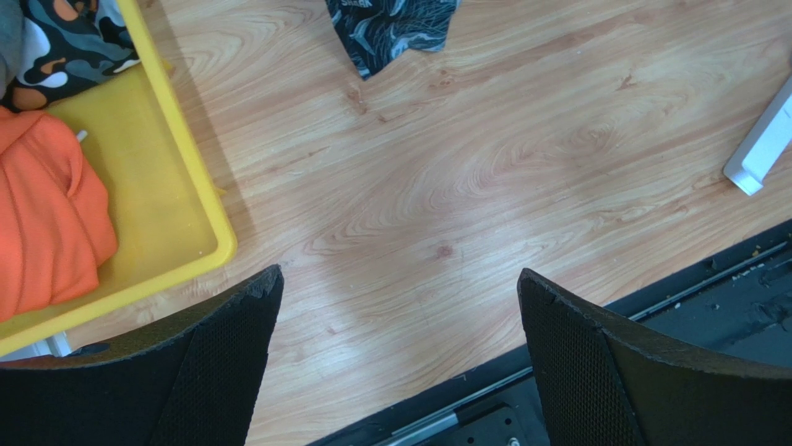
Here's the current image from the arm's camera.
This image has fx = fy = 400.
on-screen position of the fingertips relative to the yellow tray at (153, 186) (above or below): below
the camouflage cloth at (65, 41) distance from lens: 31.4 cm
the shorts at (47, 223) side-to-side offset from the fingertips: 26.9 cm to the left
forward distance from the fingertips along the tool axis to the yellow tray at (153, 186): 18.0 cm
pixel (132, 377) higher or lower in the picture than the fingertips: lower
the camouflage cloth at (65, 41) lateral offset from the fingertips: 26.7 cm to the left
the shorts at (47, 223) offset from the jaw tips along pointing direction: 11.2 cm
